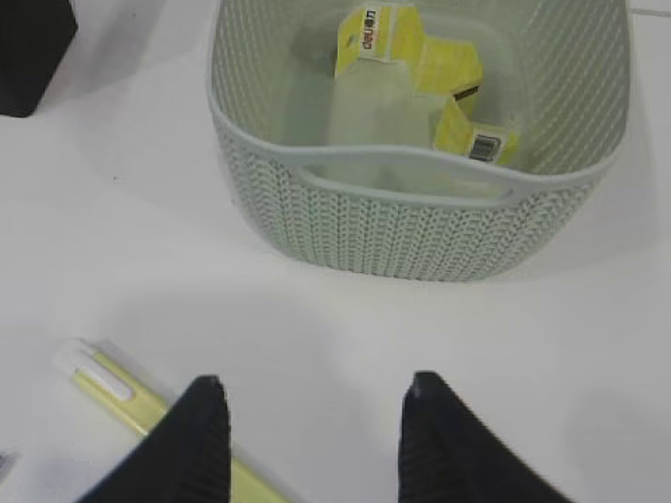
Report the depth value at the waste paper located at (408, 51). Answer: 36.5 centimetres
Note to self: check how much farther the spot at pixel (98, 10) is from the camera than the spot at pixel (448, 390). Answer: 28.7 centimetres
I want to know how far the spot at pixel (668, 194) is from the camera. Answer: 33.7 centimetres
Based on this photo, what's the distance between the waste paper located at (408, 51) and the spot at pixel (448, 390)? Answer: 28.7 centimetres
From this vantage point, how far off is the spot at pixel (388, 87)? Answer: 36.5 centimetres
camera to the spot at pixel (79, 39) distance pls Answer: 38.3 centimetres
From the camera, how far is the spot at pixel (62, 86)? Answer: 36.4 centimetres
